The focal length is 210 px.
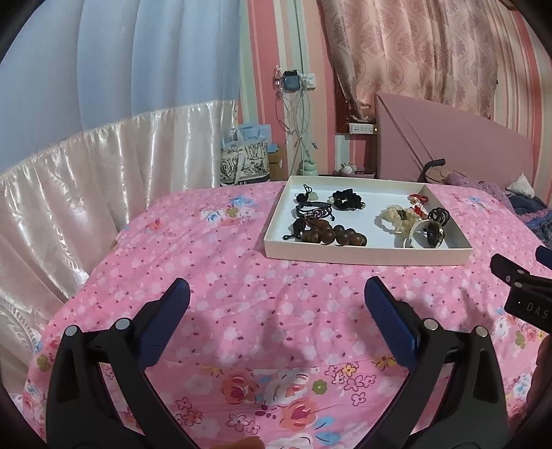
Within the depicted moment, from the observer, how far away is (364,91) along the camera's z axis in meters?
0.98

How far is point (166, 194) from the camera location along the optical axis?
21.18 inches

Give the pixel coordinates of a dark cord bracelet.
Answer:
(312, 210)

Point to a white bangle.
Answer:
(419, 235)

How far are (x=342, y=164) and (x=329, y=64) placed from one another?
1.941ft

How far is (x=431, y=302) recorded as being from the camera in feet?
0.65

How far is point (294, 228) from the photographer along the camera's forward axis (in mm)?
344

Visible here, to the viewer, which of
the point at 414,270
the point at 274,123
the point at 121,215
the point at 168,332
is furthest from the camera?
the point at 274,123

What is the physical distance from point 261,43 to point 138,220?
1.11 meters

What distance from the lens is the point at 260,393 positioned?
14.3 cm

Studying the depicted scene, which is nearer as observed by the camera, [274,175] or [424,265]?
[424,265]

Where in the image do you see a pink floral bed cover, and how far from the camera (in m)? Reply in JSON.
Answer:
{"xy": [242, 294], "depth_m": 0.250}

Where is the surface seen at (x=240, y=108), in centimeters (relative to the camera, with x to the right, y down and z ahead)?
(-20.3, -64.3, 109.3)

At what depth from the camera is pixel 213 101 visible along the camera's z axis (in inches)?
23.49

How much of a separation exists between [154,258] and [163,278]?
0.178 ft

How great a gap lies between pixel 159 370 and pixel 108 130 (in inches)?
16.81

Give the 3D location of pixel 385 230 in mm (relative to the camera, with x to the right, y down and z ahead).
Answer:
(187, 17, 330)

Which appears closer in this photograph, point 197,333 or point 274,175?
point 197,333

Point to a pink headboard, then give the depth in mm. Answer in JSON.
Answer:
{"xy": [449, 138], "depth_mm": 925}

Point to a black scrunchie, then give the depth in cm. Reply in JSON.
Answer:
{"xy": [346, 199], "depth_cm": 43.1}

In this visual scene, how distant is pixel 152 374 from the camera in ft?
0.49

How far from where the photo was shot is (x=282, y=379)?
6.11 inches

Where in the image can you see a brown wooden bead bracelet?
[333, 237]
